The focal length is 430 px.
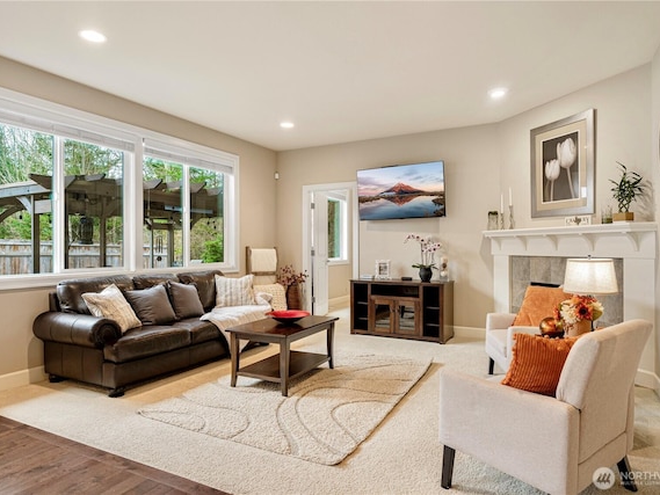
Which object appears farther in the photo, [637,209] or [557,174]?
[557,174]

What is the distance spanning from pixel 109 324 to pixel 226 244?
111 inches

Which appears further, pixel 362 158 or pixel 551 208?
pixel 362 158

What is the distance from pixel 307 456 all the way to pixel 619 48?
3.81 m

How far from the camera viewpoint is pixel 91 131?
4.25m

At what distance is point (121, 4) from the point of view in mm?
2746

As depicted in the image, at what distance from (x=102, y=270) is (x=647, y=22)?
5108mm

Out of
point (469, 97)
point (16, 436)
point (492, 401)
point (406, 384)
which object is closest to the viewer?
point (492, 401)

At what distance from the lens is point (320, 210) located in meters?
7.07

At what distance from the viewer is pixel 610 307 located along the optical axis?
396 cm

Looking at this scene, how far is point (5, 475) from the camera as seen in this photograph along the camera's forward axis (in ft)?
7.27

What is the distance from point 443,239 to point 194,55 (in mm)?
3765

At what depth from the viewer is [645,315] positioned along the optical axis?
11.7 ft

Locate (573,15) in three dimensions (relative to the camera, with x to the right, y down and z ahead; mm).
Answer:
(1669, -1590, 2937)

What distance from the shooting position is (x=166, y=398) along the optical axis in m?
3.29

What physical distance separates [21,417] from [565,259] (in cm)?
493

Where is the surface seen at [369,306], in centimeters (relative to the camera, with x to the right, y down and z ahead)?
(53, 79, 573)

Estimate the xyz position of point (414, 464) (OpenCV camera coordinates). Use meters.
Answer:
(0.45, 1.16, 2.29)

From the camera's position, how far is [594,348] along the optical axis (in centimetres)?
167

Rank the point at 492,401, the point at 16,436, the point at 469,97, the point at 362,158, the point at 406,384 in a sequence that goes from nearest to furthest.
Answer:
the point at 492,401, the point at 16,436, the point at 406,384, the point at 469,97, the point at 362,158

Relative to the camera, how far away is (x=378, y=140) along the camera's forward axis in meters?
6.23

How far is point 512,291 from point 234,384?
3.35 m

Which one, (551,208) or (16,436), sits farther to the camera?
(551,208)
